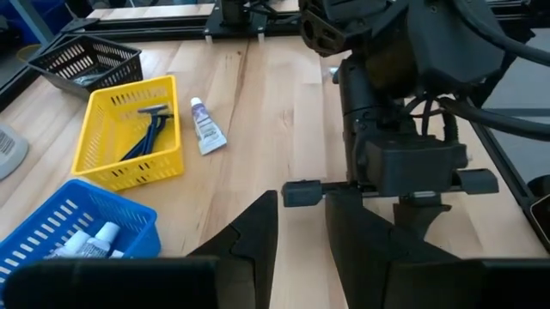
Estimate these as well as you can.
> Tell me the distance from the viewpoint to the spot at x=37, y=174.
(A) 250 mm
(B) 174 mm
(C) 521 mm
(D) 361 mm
(D) 361 mm
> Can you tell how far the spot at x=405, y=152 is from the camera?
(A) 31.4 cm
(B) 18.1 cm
(B) 18.1 cm
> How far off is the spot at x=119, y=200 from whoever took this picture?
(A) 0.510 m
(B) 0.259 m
(B) 0.259 m
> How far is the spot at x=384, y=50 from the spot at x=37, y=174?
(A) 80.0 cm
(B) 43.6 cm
(B) 43.6 cm
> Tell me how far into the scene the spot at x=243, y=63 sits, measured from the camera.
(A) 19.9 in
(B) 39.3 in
(A) 19.9 in
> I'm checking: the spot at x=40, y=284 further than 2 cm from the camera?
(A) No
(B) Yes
(B) Yes
